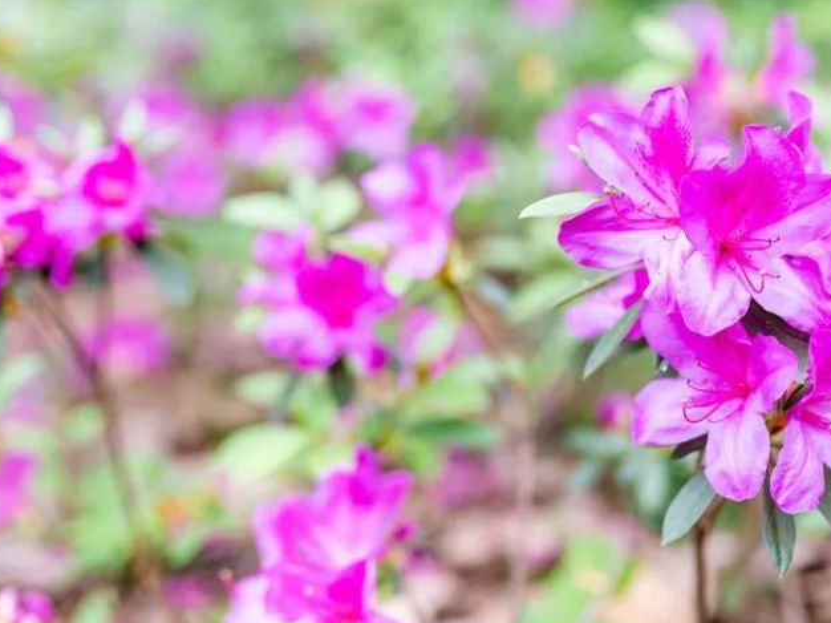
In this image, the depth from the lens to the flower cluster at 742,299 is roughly three hundred seventy-eight millimetres.
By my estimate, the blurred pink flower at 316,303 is four hundred ninety-nine millimetres from the camera.
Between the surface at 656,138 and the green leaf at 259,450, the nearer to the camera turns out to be the surface at 656,138.
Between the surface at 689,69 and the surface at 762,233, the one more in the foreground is the surface at 762,233.
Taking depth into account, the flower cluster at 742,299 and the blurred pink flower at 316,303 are one hundred eighty-seven millimetres apart.
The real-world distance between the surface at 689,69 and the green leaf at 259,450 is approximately two hundred fifty-three millimetres.
